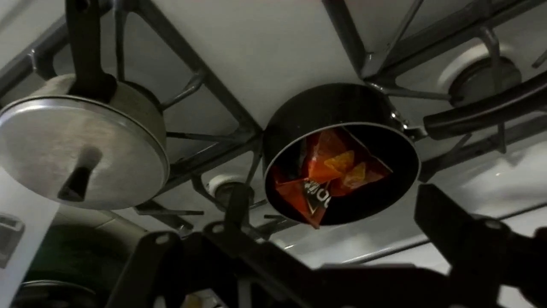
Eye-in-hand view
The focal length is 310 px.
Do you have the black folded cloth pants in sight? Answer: Nope
Please report the distance between the lens and point [285, 289]. In m, please. Leave out the unit. Answer: 0.080
Find a pot. Give the pixel, then the depth in m. Answer: [328, 104], 0.335 metres
From the viewpoint of this shot, is the packet under 0.2 metres away? Answer: Nope
